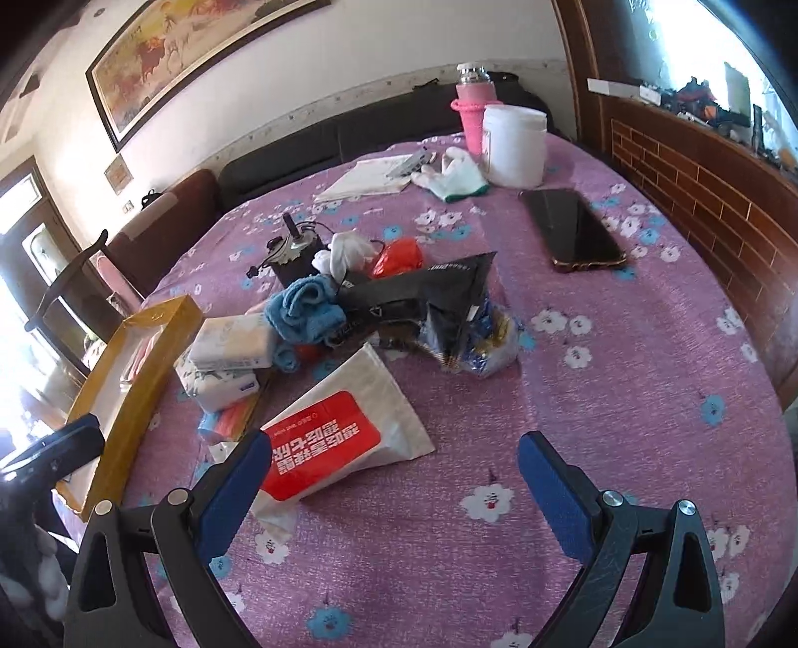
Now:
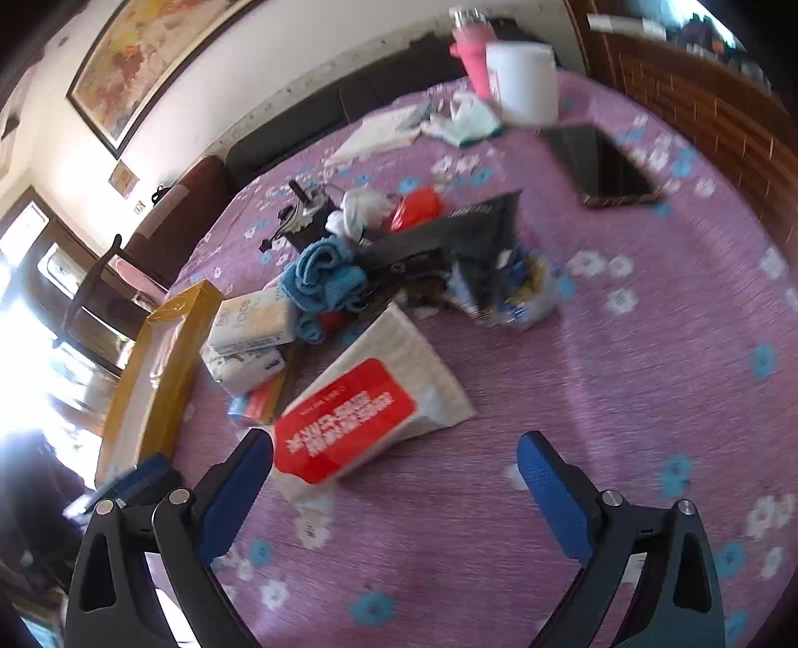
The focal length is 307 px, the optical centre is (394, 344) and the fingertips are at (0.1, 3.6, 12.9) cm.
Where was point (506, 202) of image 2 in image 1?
[480, 261]
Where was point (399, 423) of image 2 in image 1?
[364, 452]
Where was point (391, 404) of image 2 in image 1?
[358, 434]
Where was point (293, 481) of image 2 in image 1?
[261, 497]
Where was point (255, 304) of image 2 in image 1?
[238, 326]
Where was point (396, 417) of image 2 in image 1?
[362, 446]
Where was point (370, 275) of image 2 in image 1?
[348, 315]
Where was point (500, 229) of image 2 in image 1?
[472, 285]
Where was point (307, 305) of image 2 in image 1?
[289, 335]
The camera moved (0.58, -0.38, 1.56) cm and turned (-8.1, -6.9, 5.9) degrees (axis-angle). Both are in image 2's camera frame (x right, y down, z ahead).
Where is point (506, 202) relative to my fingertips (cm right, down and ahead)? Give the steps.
Match in image 1: (480, 261)
Lens distortion: too large to triangulate
Depth by eye ≈ 13.8 cm
Right of the camera ≈ 5.8 cm
Down from the camera ≈ -7.3 cm
Offset = (right, down, depth) - fingertips = (5.8, -7.3, 13.8) - (0.1, 3.6, 12.9) = (5.7, -10.9, 0.9) cm
Between the fingers? no
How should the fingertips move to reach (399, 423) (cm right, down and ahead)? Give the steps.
Match in image 1: (364, 452)
Lens distortion: too large to triangulate
Depth by eye ≈ 14.7 cm
Right of the camera = (x - centre x) · depth / focal length = (399 - 394) · 14.7 / 307 = 0.2 cm
Down from the camera = (y - centre y) · depth / focal length = (423 - 344) · 14.7 / 307 = 3.8 cm
Offset = (right, down, depth) - fingertips = (0.2, 3.8, 14.7) - (0.1, 3.6, 12.9) = (0.1, 0.2, 1.8) cm
Between the fingers? no
